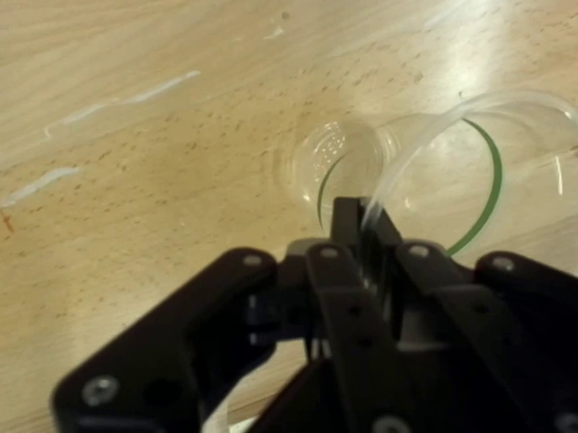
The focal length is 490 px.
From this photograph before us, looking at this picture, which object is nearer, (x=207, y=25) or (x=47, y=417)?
(x=47, y=417)

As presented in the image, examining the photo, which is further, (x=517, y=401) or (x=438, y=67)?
(x=438, y=67)

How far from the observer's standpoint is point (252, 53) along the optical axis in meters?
0.222

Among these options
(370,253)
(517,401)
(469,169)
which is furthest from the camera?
(469,169)

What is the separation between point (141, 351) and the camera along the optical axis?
90 millimetres

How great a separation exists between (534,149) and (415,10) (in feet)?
0.301

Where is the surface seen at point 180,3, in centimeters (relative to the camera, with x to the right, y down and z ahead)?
(-4.7, -9.3, 21.3)

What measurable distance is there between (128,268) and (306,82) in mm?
123

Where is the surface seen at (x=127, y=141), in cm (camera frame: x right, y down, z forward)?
(-7.4, -3.5, 22.4)

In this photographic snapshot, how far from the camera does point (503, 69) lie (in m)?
0.239

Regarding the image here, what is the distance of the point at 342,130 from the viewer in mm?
236

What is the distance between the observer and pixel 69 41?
0.211 m

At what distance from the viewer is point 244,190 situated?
0.777 ft

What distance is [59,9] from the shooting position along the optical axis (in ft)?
0.679

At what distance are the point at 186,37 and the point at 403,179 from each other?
12.3cm

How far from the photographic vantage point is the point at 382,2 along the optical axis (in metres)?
0.224

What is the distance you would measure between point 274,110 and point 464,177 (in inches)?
3.99

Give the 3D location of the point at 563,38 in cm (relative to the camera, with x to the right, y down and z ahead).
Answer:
(13.1, -8.5, 23.9)

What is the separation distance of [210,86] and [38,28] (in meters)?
0.076

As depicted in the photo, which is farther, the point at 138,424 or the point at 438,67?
the point at 438,67

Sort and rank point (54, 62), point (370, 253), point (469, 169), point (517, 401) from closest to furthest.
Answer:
point (517, 401)
point (370, 253)
point (54, 62)
point (469, 169)

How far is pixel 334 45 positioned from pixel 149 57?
0.084m

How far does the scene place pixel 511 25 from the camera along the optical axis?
0.768ft
